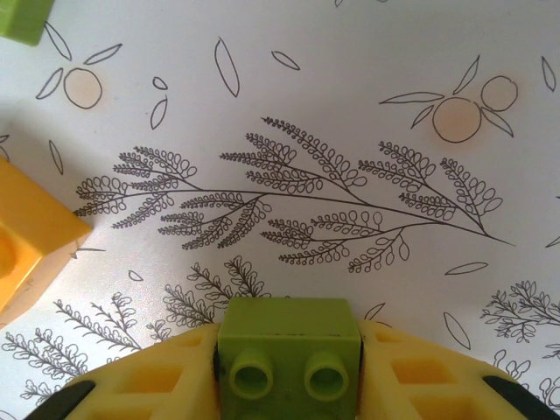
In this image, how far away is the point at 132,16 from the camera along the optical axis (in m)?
0.077

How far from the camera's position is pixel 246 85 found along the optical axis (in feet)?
0.263

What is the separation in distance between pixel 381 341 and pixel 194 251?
0.169ft

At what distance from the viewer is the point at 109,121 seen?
83mm

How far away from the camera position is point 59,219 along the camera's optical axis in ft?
0.271

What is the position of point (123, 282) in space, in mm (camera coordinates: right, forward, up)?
(-43, 92, -20)

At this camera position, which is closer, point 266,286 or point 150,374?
point 150,374

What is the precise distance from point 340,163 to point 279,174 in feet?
0.050

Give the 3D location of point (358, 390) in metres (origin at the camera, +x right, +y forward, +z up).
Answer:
(0.018, 0.080, -0.043)

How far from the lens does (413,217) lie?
87 mm

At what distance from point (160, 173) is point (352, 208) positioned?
1.93 inches

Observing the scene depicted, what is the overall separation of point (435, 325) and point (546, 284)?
1.22 inches

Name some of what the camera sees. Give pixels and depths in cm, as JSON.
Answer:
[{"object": "small lime brick", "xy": [289, 346], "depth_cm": 7.5}]

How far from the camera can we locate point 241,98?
81 millimetres

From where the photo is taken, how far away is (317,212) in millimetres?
87

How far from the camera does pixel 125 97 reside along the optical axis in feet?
0.267
